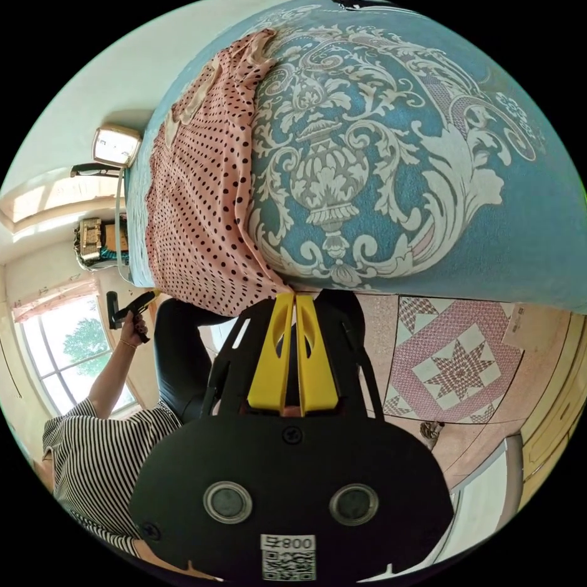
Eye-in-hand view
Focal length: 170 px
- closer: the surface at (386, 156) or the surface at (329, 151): surface at (386, 156)
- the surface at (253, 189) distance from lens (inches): 7.3
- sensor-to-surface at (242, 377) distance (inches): 2.6
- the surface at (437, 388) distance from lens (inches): 23.2
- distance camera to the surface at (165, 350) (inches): 17.3
